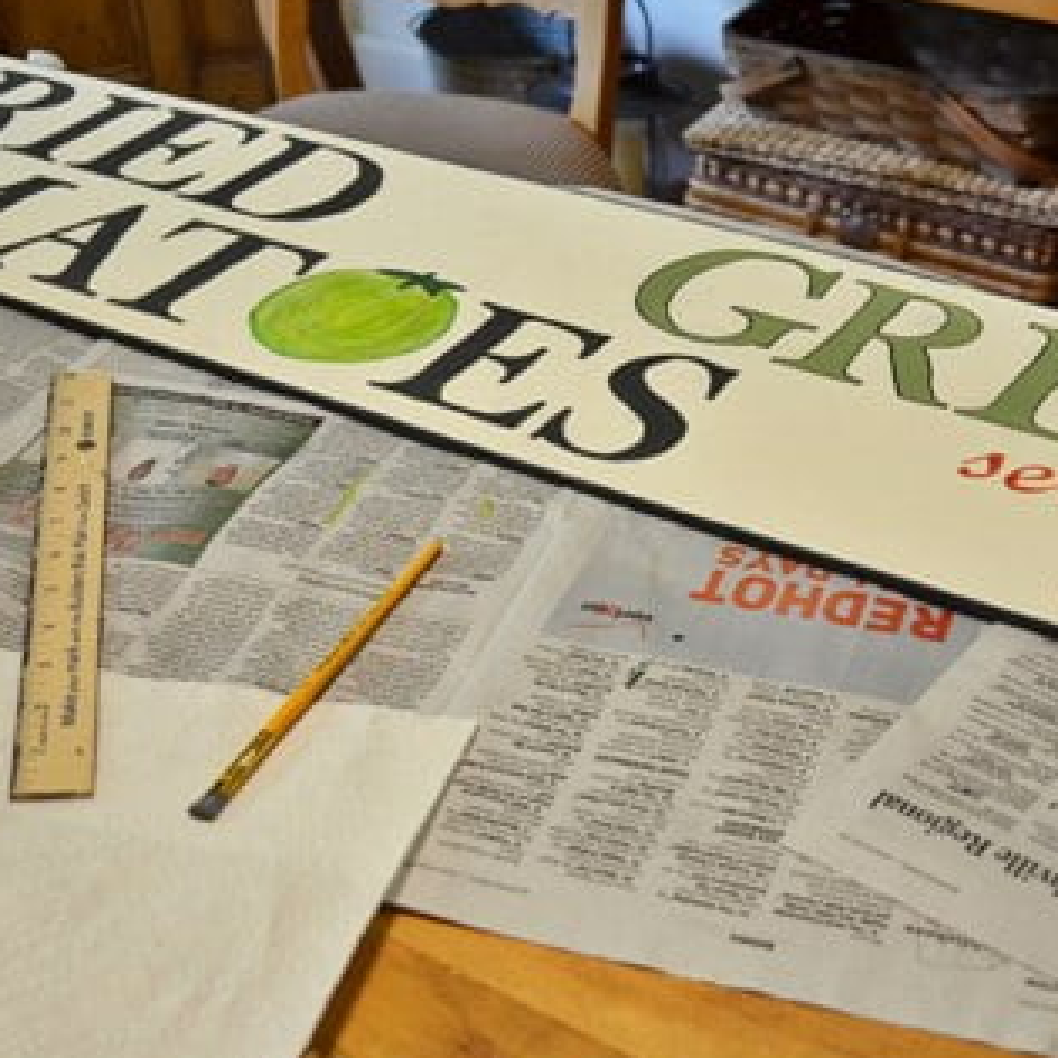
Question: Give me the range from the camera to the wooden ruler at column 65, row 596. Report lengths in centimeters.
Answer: About 113.1 cm.

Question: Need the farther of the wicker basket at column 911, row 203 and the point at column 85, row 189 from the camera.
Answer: The wicker basket at column 911, row 203.

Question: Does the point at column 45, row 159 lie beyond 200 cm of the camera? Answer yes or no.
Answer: No.

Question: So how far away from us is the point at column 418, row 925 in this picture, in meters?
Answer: About 0.992 m.

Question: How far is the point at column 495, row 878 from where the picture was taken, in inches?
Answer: About 39.5 in.

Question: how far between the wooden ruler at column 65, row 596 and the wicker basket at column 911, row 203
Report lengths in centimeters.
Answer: About 129.3 cm.

